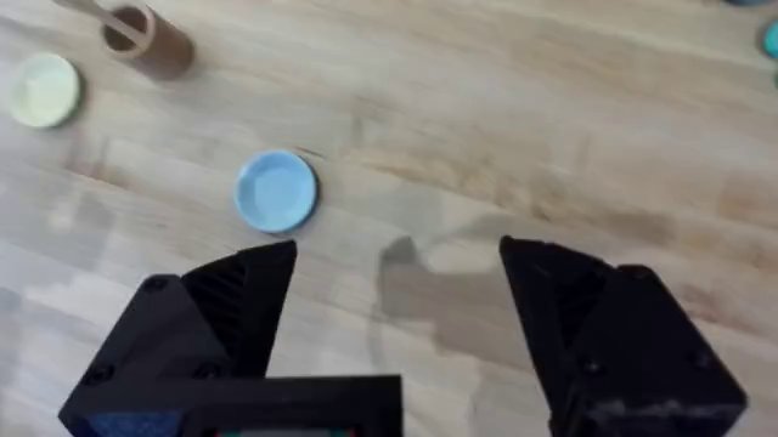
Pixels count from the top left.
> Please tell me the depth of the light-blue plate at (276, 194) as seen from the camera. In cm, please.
43.0 centimeters
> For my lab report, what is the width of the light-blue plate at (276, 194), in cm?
8.0 centimeters
